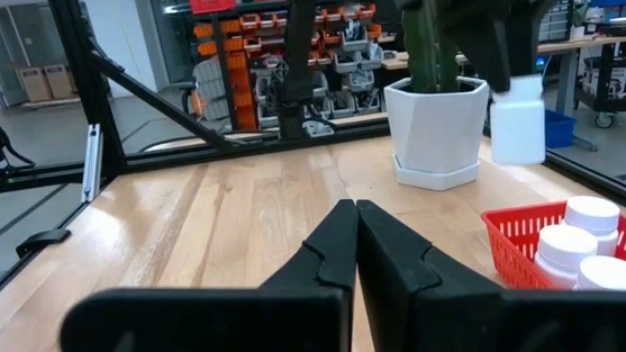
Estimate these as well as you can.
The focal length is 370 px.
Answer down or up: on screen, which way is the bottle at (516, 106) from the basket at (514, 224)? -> up
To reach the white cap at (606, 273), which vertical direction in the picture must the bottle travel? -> down
